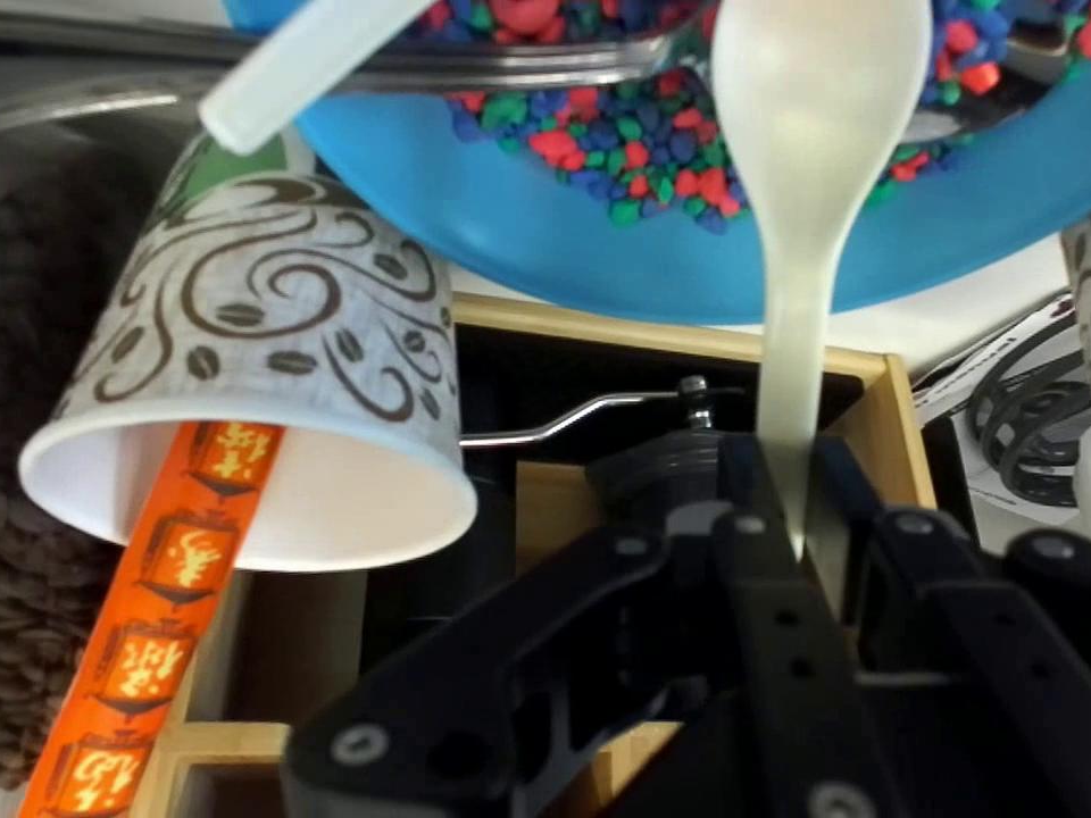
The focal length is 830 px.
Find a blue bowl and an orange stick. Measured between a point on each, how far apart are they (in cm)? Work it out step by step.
Blue bowl: at (591, 255), depth ≈ 20.1 cm
Orange stick: at (172, 567), depth ≈ 19.6 cm
Gap in the image plane ≈ 12.4 cm
Depth gap = 20.1 - 19.6 = 0.5 cm
Distance = sqrt(gap in the image plane^2 + depth gap^2) = sqrt(12.4^2 + 0.5^2) = 12.4 cm
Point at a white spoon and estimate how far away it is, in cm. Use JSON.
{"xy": [817, 124], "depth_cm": 14.1}
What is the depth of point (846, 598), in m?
0.137
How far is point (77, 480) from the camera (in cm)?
17.5
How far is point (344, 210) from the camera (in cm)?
17.9
